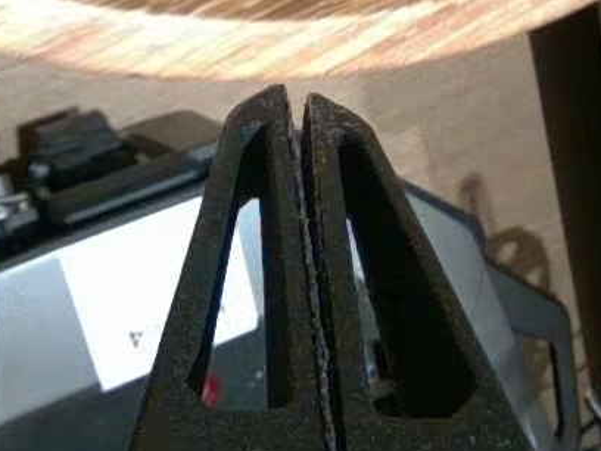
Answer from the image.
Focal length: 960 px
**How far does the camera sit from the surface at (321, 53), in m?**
0.180 m

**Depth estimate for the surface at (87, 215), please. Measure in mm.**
545 mm

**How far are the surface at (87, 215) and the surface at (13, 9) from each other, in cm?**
39.9 cm

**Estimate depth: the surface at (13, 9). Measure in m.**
0.154 m

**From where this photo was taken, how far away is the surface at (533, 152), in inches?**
38.5 in

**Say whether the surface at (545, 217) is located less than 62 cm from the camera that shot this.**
no

